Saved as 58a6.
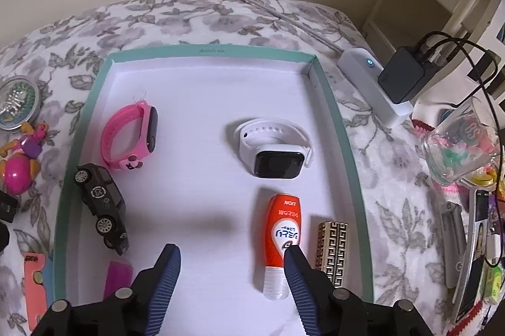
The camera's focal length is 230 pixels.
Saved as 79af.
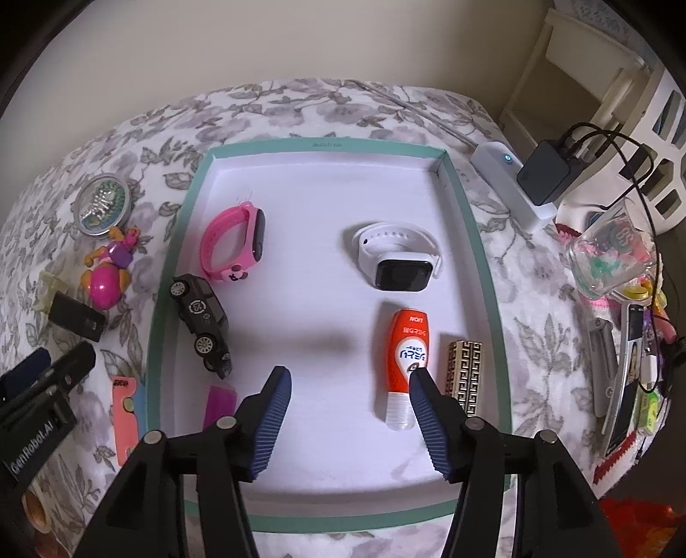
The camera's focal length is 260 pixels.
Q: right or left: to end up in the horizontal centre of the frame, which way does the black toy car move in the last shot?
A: right
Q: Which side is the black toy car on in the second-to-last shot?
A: left
